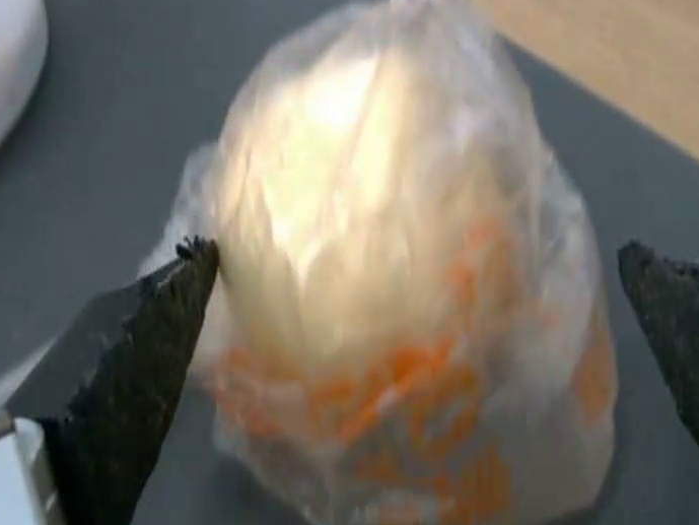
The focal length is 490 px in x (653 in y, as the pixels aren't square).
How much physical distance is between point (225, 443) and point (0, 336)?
0.066m

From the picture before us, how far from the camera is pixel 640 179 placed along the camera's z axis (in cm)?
16.1

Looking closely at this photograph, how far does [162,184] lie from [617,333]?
14.0cm

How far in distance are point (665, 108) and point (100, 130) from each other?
0.207 meters

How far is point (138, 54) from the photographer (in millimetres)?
195

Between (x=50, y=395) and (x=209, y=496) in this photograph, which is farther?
(x=209, y=496)

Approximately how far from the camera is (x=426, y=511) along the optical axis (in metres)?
0.106

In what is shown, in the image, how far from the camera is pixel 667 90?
18.8 cm

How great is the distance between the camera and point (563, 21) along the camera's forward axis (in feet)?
0.702

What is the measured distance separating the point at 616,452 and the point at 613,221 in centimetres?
6.1

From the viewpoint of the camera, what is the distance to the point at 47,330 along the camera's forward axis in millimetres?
134

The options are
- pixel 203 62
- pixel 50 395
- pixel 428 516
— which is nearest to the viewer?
pixel 50 395

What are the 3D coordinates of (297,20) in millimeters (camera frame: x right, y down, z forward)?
(-21, -76, 209)

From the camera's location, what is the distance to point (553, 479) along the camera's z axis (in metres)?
0.110

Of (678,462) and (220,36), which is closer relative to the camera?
(678,462)

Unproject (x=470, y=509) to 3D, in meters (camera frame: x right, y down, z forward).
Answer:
(0.027, 0.041, 0.107)

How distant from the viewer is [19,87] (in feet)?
0.570
